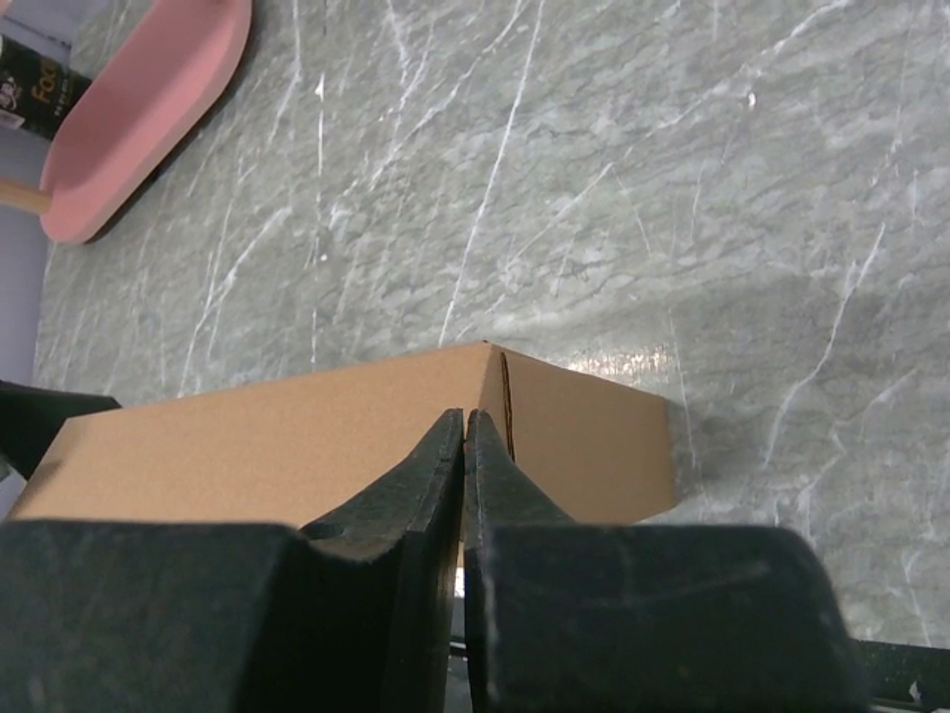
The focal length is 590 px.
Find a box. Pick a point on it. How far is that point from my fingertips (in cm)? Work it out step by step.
Where the fingertips would meet: at (465, 426), depth: about 14.9 cm
Box: at (272, 452), depth: about 20.7 cm
Forward = object depth - fingertip depth = 20.7 - 14.9 = 5.8 cm
Right of the fingertips: about -7.1 cm
Down from the fingertips: about 1.7 cm
Straight-line distance = sqrt(forward^2 + right^2 + down^2) = sqrt(5.8^2 + (-7.1)^2 + 1.7^2) = 9.3 cm
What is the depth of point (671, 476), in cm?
31.4
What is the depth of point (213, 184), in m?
0.583
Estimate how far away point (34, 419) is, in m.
0.339
